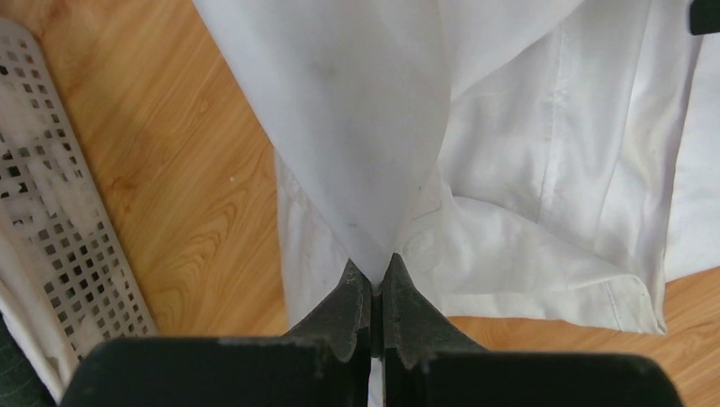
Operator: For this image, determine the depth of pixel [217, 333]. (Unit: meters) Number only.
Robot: 0.358
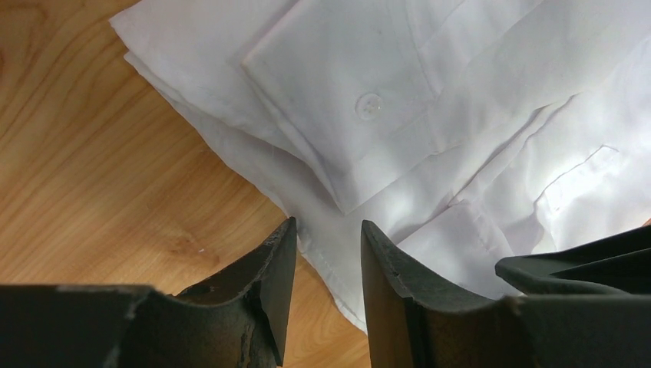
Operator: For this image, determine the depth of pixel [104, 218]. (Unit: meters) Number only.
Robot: 0.137
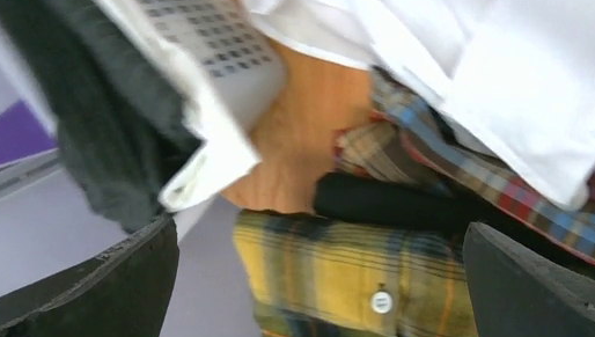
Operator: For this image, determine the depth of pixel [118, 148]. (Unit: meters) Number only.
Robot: 0.333
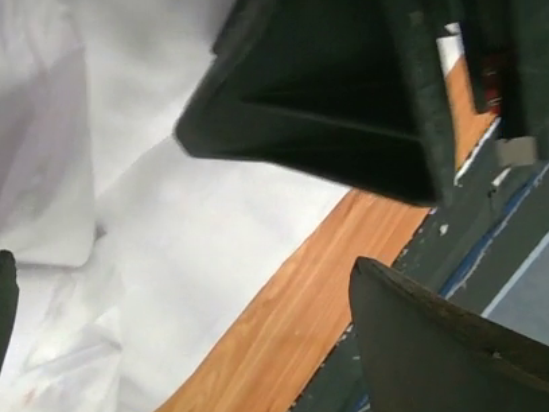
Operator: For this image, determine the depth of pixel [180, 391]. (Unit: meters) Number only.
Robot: 0.328
